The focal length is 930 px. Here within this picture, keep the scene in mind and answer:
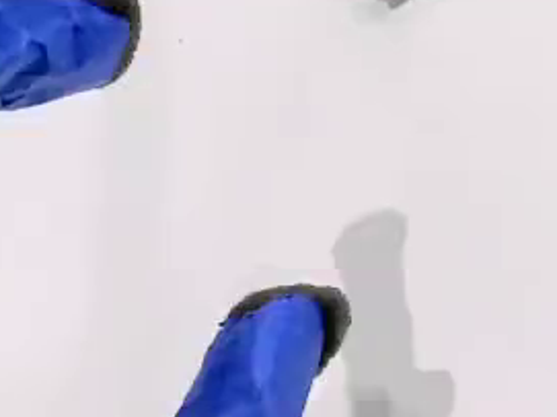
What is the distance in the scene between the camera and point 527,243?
0.150 meters

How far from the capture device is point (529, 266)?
0.148 meters

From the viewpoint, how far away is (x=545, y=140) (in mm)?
151

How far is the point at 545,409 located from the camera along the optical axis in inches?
5.67

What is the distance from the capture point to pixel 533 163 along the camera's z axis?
15.2 cm

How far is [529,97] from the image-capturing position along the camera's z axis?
0.155 m
